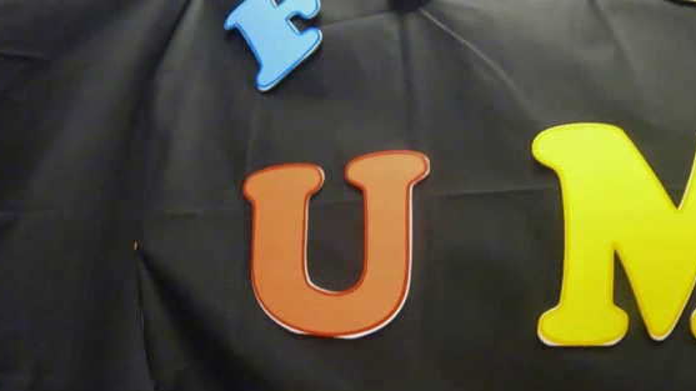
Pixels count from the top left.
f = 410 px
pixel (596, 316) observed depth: 38.9 cm.
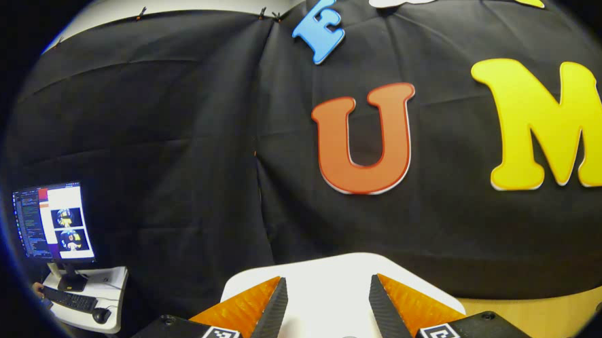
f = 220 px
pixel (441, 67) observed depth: 36.5 cm.
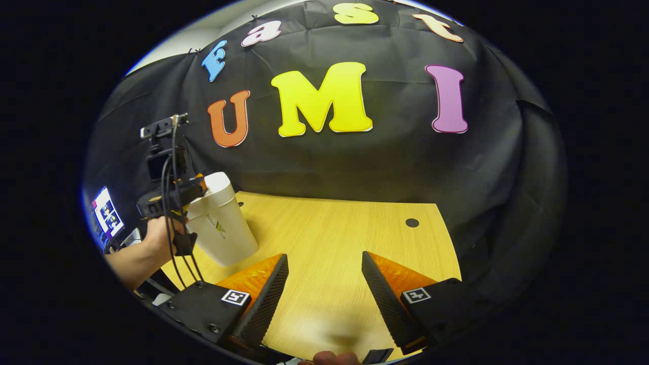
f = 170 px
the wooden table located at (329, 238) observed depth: 53.7 cm.
